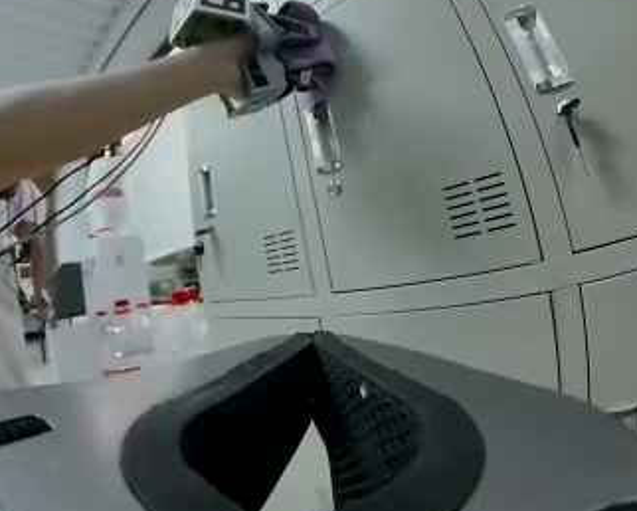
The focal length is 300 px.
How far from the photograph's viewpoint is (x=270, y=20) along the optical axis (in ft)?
0.87

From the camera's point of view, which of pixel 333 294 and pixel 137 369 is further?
pixel 137 369

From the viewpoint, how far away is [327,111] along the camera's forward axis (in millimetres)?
385

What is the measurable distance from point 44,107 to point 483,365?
20.22 inches

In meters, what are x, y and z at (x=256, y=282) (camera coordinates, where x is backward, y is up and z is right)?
(-0.504, -0.047, -0.104)

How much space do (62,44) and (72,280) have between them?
2353 millimetres

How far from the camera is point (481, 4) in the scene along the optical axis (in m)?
0.25

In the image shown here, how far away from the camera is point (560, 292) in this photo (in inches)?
10.23

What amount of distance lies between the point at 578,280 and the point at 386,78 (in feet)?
1.03

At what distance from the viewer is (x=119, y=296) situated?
1481mm

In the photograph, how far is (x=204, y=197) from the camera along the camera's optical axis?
564mm

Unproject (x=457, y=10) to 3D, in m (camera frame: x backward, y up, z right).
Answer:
(-0.262, 0.281, 0.173)

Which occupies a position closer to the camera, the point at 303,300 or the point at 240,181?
the point at 303,300

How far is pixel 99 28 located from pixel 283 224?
10.429 ft

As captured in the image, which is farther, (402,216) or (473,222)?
(402,216)

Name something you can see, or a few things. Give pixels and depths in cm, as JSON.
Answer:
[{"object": "cloth", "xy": [305, 38], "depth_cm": 32.7}]

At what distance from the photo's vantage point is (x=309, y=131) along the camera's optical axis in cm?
40.5

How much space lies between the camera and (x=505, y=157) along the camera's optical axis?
27.2 centimetres
